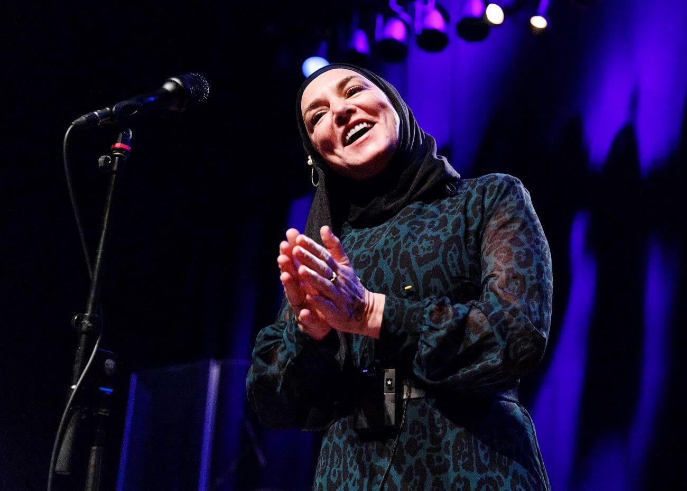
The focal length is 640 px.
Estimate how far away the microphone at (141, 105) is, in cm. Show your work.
Edges: (72, 121), (210, 86)
True size across the line of sight ≈ 38.3 cm
Apparent size = √((210 - 72)² + (121 - 86)²) = 142 px
Depth = focal length × true size / apparent size = 640 × 38.3 / 142 = 172.6 cm
